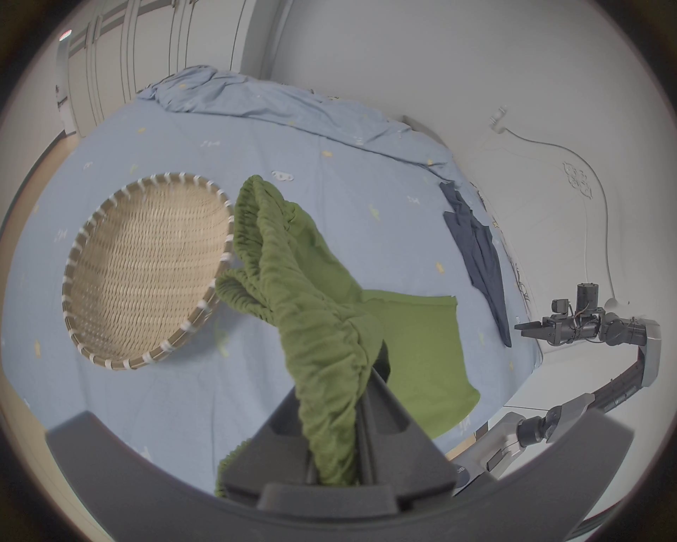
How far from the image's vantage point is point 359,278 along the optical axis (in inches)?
13.32

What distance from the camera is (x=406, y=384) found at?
267 millimetres

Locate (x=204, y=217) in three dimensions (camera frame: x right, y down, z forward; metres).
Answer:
(-0.216, -0.087, 0.248)

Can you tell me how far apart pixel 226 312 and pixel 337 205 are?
31.3 cm

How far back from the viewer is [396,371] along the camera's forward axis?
272mm

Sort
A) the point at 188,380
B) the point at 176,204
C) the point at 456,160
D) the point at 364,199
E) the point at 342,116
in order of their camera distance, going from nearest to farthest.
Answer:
the point at 188,380 < the point at 176,204 < the point at 364,199 < the point at 342,116 < the point at 456,160

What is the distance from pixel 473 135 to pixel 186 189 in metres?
1.644

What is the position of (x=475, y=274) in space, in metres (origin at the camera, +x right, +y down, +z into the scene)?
(0.448, 0.011, 0.505)

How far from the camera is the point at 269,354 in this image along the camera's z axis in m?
0.231

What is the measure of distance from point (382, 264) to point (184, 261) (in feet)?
1.190

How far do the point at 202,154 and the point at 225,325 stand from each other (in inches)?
15.79

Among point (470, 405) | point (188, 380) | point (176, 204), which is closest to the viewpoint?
point (188, 380)

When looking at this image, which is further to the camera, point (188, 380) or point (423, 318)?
point (423, 318)

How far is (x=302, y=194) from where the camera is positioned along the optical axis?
0.375 meters

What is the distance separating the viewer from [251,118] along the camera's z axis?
1.458 feet

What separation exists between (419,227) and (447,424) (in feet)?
1.581

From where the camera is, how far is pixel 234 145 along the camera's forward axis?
14.54 inches

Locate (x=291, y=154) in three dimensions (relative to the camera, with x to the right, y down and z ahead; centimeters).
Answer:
(-12.2, -31.1, 42.6)

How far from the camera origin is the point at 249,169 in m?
0.352

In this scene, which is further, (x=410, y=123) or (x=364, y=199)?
(x=410, y=123)

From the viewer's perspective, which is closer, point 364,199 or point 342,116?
point 364,199

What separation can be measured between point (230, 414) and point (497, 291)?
2.602ft

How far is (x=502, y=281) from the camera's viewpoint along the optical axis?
599 mm
